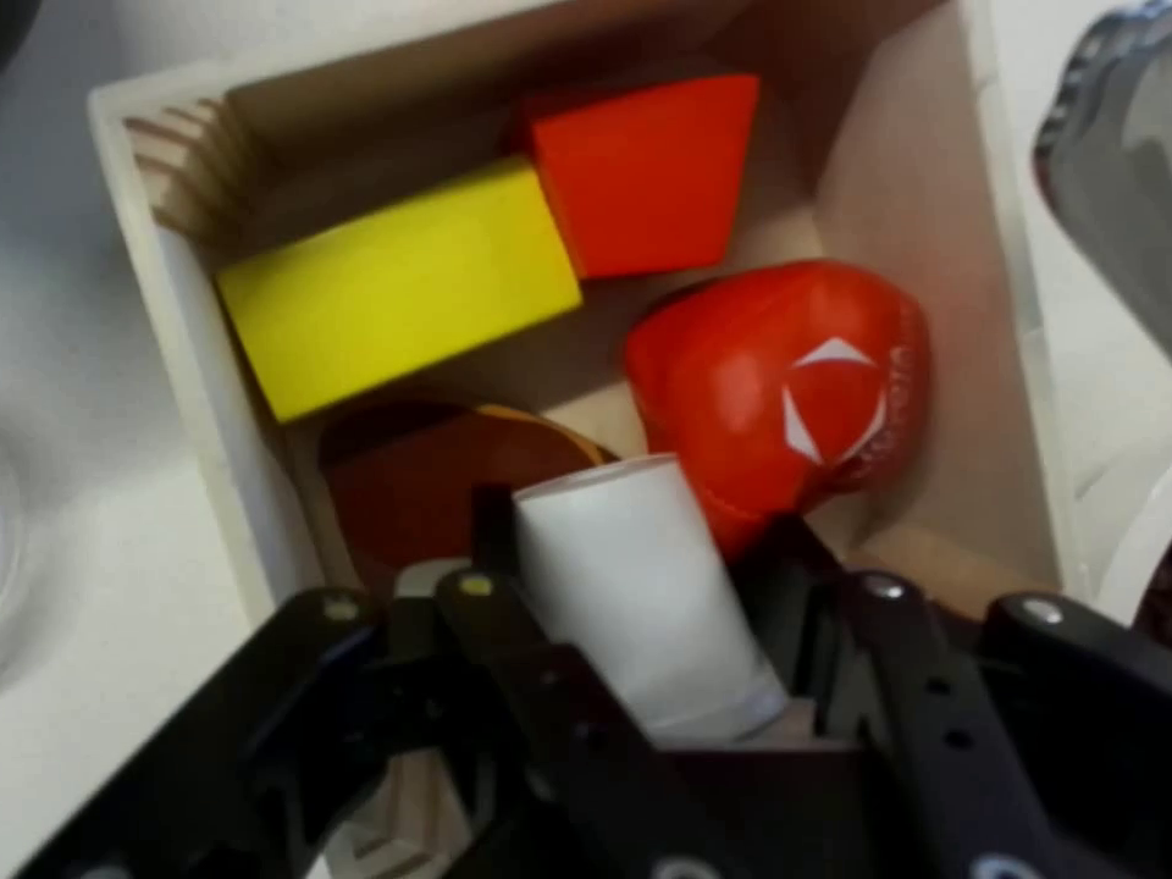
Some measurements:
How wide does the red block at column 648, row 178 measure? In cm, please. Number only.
3.8
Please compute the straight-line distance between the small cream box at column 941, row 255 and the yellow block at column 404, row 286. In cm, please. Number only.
9.8
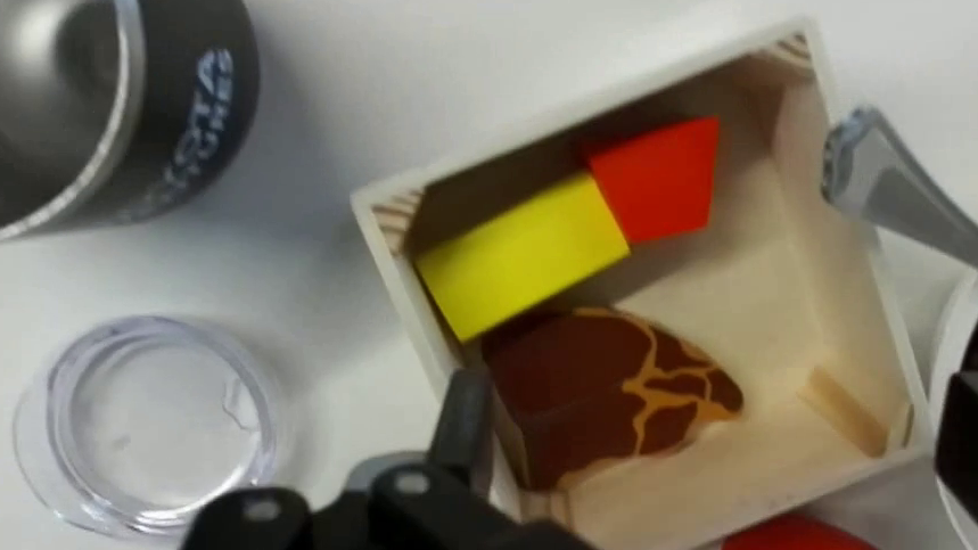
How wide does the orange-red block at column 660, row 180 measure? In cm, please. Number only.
3.3
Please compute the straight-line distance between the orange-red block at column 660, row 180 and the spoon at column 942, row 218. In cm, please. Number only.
7.6
